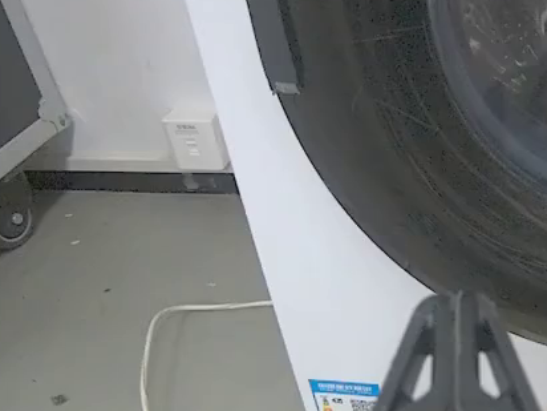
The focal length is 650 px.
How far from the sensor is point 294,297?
0.568 metres

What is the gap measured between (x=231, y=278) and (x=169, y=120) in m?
0.339

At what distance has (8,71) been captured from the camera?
48.77 inches

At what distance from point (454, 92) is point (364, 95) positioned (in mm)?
63

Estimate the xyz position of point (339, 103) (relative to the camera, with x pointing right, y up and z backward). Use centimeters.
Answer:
(4.3, 6.5, -43.0)

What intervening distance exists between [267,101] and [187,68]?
0.745 m

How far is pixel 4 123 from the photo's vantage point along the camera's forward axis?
1.226 meters

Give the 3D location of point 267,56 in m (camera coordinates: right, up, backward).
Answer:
(0.000, 0.089, -0.425)

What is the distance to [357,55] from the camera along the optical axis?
41.8 centimetres

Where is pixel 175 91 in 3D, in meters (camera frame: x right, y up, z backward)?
(-0.152, 0.189, -1.226)

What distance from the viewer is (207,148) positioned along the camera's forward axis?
1.231 metres

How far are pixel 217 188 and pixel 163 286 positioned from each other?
278 mm

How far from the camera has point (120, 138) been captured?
1325 mm

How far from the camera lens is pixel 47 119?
131.6 cm

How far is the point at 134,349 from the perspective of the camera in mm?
952

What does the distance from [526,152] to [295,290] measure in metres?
0.229

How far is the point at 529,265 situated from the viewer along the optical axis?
0.426 meters

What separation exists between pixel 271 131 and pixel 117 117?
2.827ft
